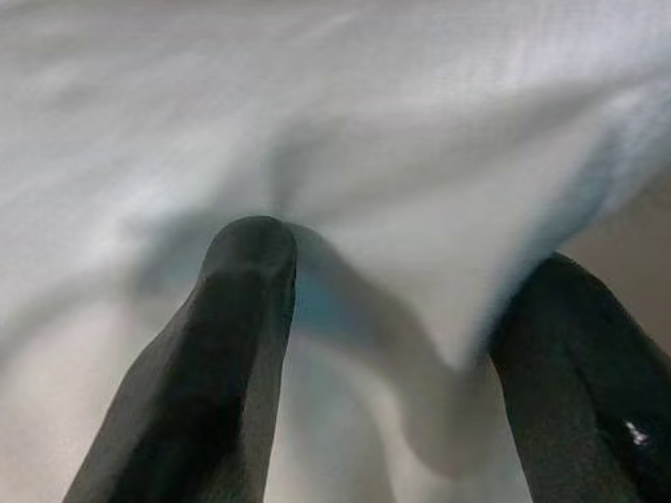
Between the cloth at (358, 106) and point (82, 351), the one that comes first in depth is the cloth at (358, 106).
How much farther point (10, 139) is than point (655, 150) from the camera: 22 millimetres.
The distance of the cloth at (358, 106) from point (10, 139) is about 60 millimetres.
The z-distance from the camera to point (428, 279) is 89 millimetres.
